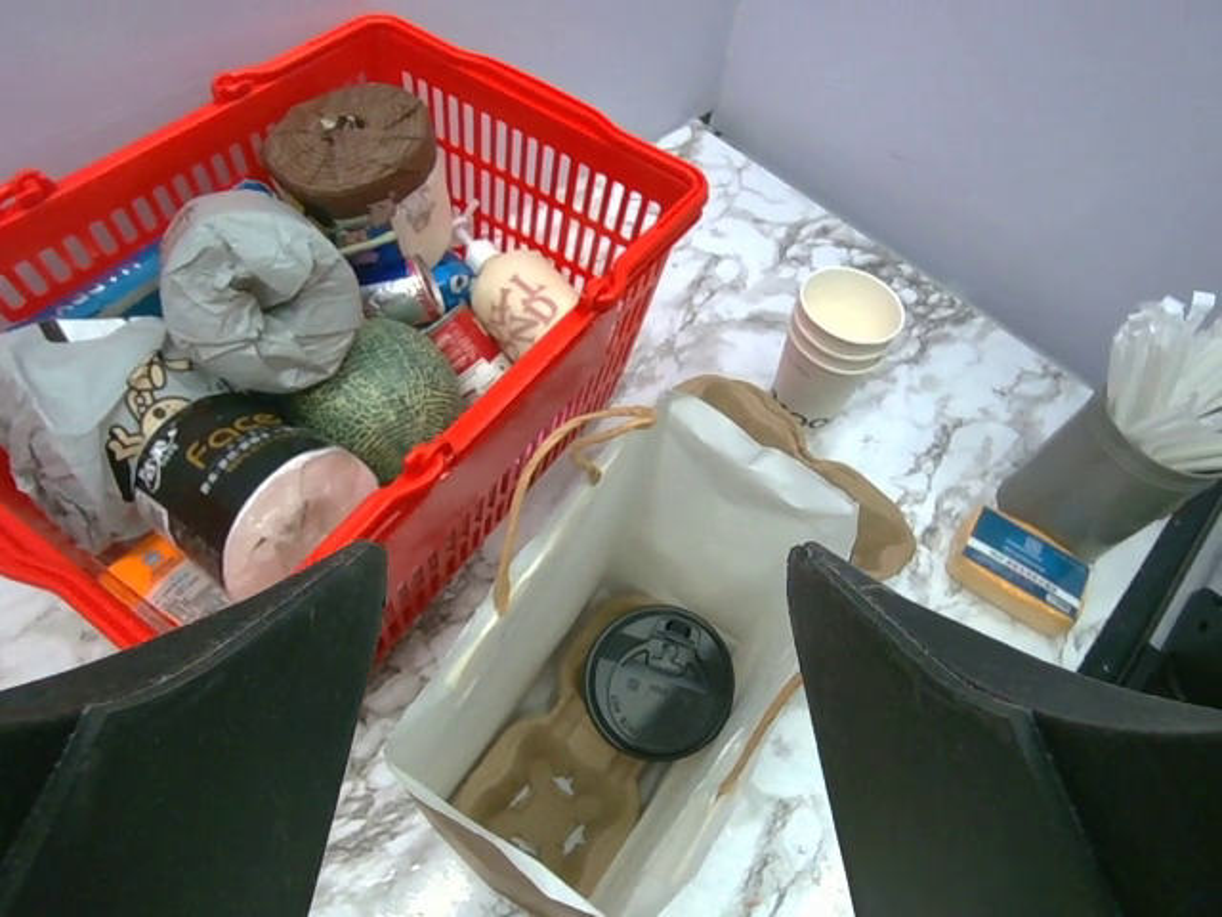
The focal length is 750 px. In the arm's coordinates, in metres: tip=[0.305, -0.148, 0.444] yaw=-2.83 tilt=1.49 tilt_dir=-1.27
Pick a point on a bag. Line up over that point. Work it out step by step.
Bag: pixel (690, 514)
Spot straight below the gripper: (534, 862)
Offset right in the image ≈ 0.079 m
Offset up in the image ≈ 0.164 m
Image right, in the arm's axes = (cos(yaw), sin(yaw)) = (cos(-2.83), sin(-2.83)) = (-0.952, -0.307)
Image up, in the arm's axes = (-sin(yaw), cos(yaw)) = (0.307, -0.952)
Move = offset right × image right + offset up × image up = 0.079 × (-0.952, -0.307) + 0.164 × (0.307, -0.952) = (-0.025, -0.180) m
Goal = tip + move = (0.305, -0.148) + (-0.025, -0.180) = (0.280, -0.328) m
Distance to move = √((-0.025)² + (-0.180)²) = 0.182 m
Lined up before the move (within 0.02 m)? 0.182 ≥ 0.02, so no
